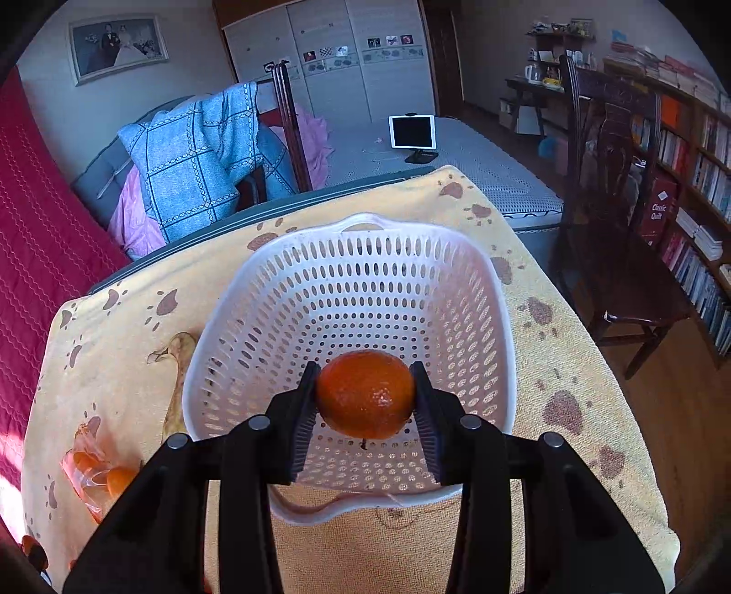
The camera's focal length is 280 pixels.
Checking the mandarin at x=366, y=394 against the basket at x=484, y=293, the farther from the camera turns out to be the basket.
The cloth at x=548, y=347 is at a depth of 0.171 m.
The depth of the point at x=169, y=294 is 0.307 m.
